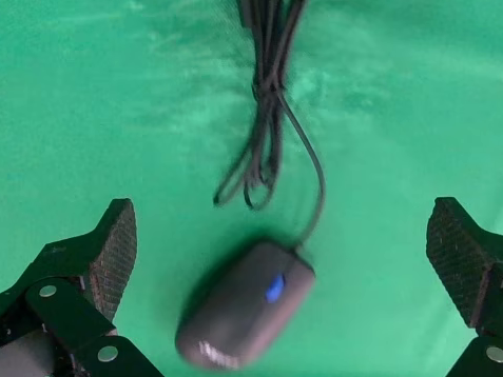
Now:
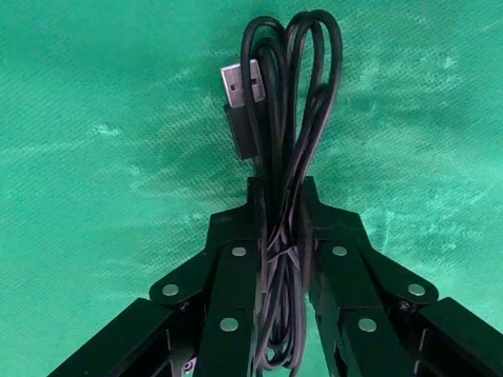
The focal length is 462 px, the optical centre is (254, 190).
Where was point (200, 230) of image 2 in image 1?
[196, 82]
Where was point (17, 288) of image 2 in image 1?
[68, 122]
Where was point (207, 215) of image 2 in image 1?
[200, 71]
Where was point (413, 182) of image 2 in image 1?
[341, 53]
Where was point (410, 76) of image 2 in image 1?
out of view
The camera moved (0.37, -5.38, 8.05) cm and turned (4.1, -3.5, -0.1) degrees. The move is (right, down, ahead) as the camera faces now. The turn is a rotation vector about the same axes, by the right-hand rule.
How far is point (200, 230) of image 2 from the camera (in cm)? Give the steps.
In image 1: (196, 82)
Lens distortion: small
With the camera's turn undone = (196, 82) rotated by (-4.1, 3.5, 0.1) degrees = (225, 117)
Parallax in y = 117 − 230 = -113 px
Pixels from centre = 117 − 190 = -73 px
Depth = (focal length × move down − pixels from centre × move ahead) ÷ parallax = (462 × (-5.38) − (-73) × 8.05) ÷ (-113) = (-2485.56 − (-587.65)) ÷ (-113) = -1897.91 ÷ (-113) = 16.8 cm
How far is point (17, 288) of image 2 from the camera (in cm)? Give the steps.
In image 1: (68, 122)
Lens distortion: small
With the camera's turn undone = (68, 122) rotated by (-4.1, 3.5, 0.1) degrees = (101, 156)
Parallax in y = 156 − 288 = -132 px
Pixels from centre = 156 − 190 = -34 px
Depth = (focal length × move down − pixels from centre × move ahead) ÷ parallax = (462 × (-5.38) − (-34) × 8.05) ÷ (-132) = (-2485.56 − (-273.7)) ÷ (-132) = -2211.86 ÷ (-132) = 16.8 cm
